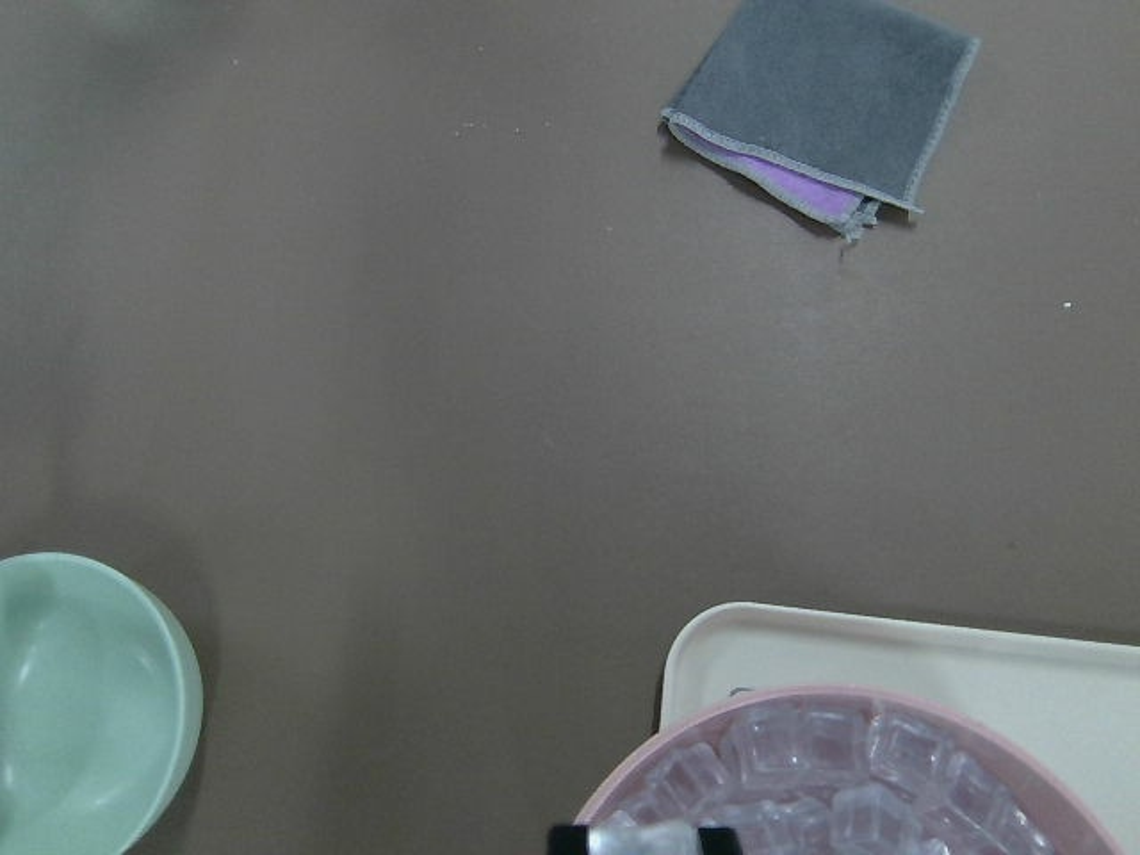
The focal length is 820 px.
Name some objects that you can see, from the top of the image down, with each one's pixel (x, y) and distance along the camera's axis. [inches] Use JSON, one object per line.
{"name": "gray cloth", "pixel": [839, 109], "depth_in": 16.7}
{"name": "mint green bowl", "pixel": [102, 697], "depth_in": 14.6}
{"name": "white tray", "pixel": [1074, 706], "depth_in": 13.7}
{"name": "clear plastic ice cube", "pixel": [832, 740], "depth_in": 11.3}
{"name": "clear plastic ice cube", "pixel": [759, 747], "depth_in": 11.2}
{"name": "clear plastic ice cube", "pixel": [909, 752], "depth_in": 11.1}
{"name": "clear plastic ice cube", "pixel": [693, 777], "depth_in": 11.3}
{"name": "clear plastic ice cube", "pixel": [966, 800], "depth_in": 10.9}
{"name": "pink bowl", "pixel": [1055, 809], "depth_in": 10.2}
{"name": "clear plastic ice cube", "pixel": [620, 818], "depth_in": 11.3}

